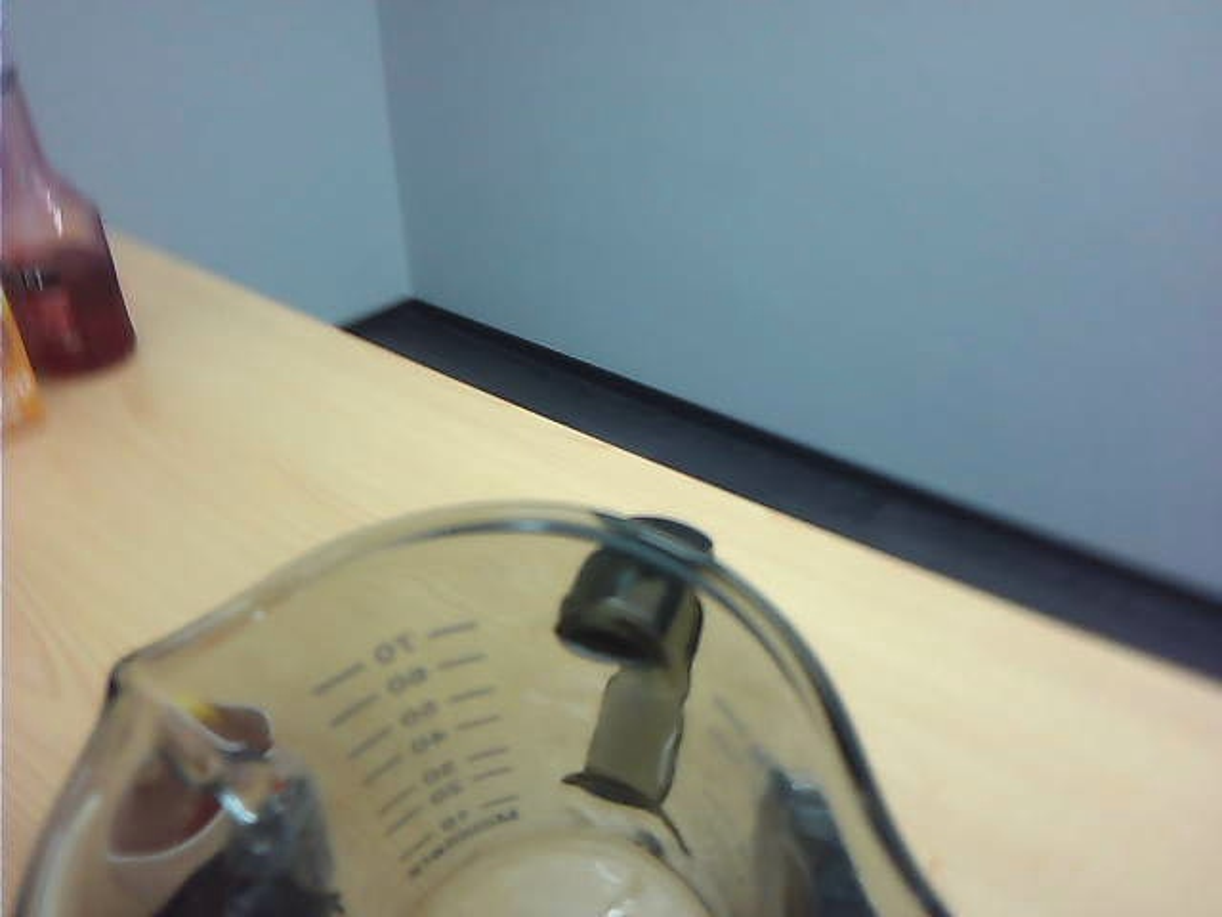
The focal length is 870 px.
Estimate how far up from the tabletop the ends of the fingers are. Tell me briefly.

To bring its tips level with the tabletop, the hand must descend 0.285 meters.

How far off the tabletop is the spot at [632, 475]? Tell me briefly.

Relative to the tabletop, the height of the spot at [632, 475] is 0.000 meters.

